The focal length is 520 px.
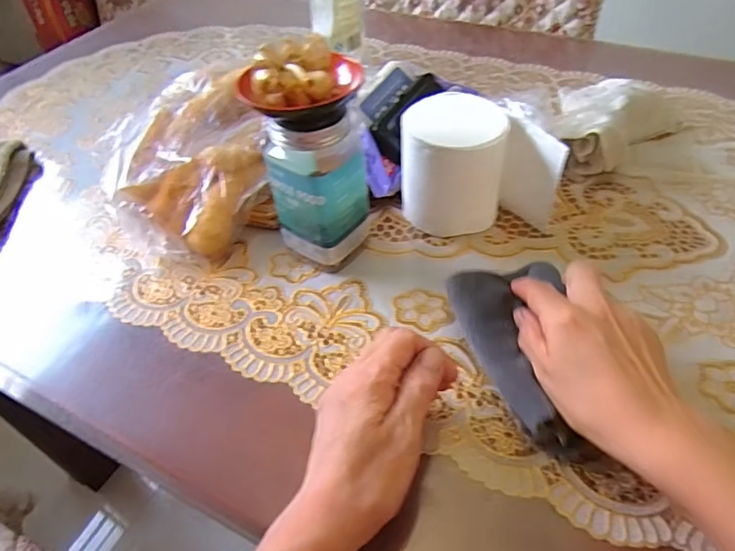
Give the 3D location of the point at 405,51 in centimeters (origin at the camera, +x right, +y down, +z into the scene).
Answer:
(5.9, -34.6, 80.6)

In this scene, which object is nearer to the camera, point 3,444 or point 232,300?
point 232,300

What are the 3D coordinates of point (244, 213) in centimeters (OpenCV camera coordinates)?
(-12.0, -6.1, 51.2)

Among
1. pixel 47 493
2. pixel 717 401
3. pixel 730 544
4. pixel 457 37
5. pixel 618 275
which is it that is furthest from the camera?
pixel 47 493

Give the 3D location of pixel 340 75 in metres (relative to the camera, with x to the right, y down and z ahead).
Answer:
(-0.020, -0.154, 0.402)

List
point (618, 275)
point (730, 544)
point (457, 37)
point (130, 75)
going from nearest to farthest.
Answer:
point (730, 544)
point (618, 275)
point (130, 75)
point (457, 37)

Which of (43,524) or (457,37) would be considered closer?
(457,37)

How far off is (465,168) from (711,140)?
0.34 metres

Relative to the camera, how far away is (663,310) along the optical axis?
0.43 metres

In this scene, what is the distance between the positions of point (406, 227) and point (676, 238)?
0.25m

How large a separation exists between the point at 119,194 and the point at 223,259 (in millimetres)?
112

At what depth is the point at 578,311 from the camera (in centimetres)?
34.5

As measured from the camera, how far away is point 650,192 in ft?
1.76

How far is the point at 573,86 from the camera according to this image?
69.0 centimetres

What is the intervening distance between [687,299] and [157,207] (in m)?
0.48

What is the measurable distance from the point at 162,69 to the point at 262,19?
0.37 metres

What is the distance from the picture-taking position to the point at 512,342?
0.38 m

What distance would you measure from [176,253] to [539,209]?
13.49 inches

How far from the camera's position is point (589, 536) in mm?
320

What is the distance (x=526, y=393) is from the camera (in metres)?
0.35

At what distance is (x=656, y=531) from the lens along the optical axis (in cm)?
31.9

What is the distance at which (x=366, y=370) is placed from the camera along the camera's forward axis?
0.31 m

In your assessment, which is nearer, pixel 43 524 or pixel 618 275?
pixel 618 275
